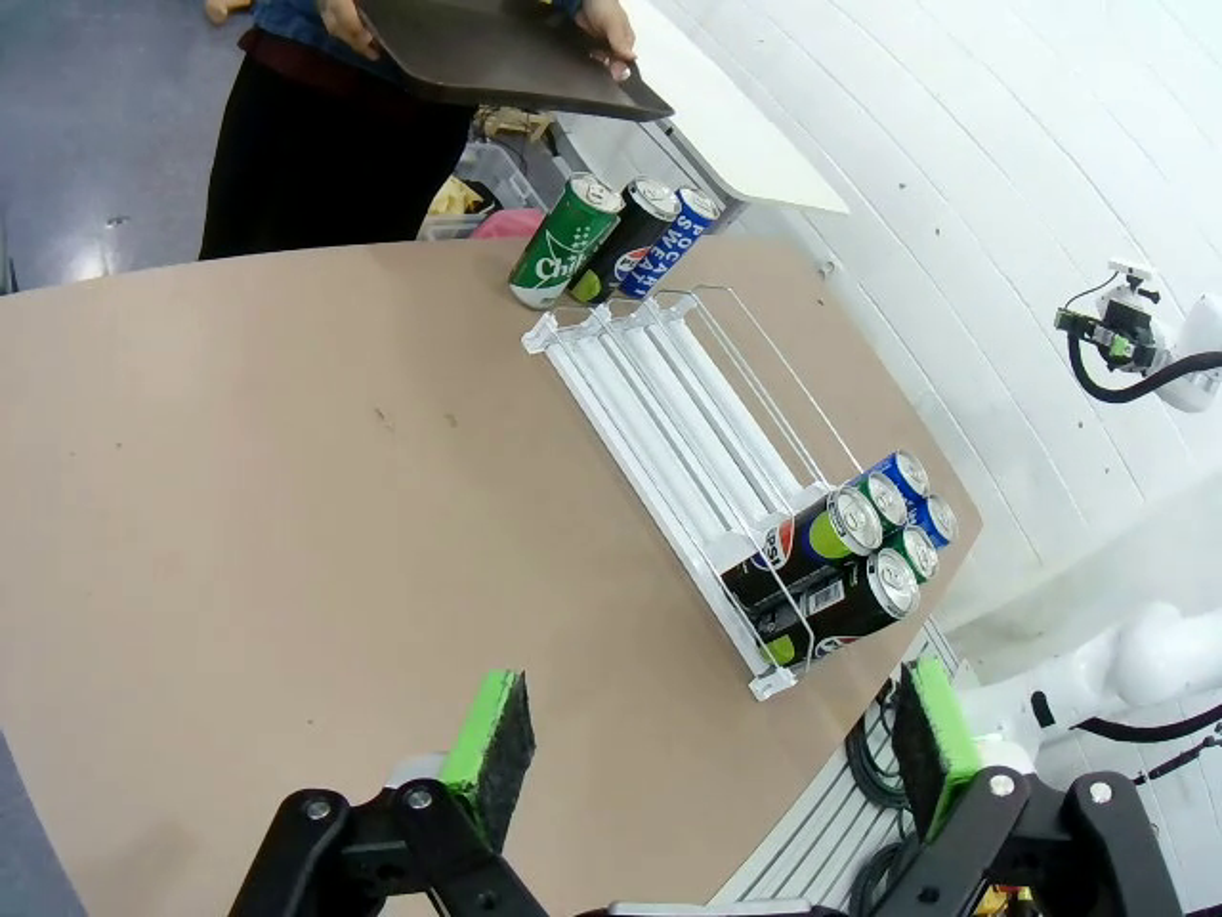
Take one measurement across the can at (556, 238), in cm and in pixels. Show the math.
Physical size ≈ 4.9 cm
Opposite edges: (540, 227), (586, 258)
Size in pixels = √((586 - 540)² + (258 - 227)²) = 55 px
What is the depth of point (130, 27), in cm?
165.6
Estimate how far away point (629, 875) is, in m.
0.40
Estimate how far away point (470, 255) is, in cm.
62.4
